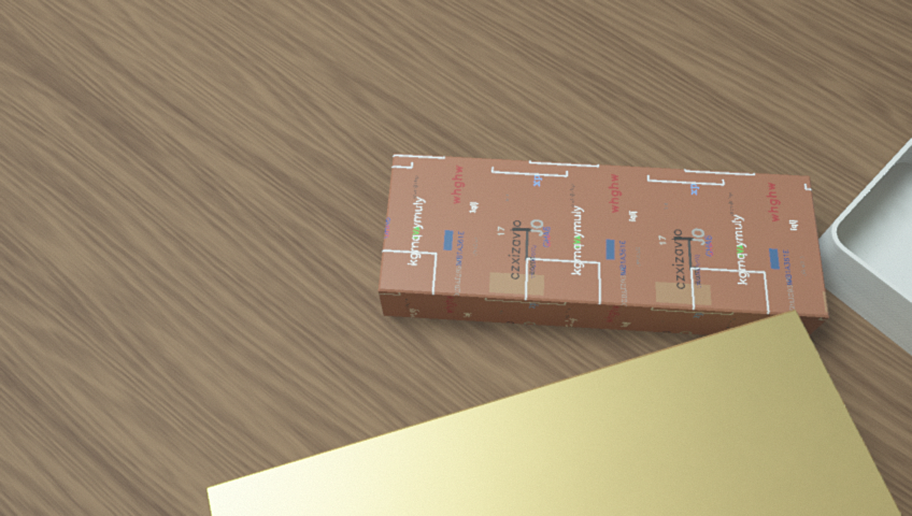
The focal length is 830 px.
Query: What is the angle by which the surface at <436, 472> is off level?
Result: 0 degrees.
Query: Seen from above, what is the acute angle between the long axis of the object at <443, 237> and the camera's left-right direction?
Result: 4 degrees.
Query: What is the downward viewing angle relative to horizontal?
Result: 65 degrees.
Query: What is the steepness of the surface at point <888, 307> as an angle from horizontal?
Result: 90 degrees.
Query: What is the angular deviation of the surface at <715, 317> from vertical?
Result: 0 degrees.
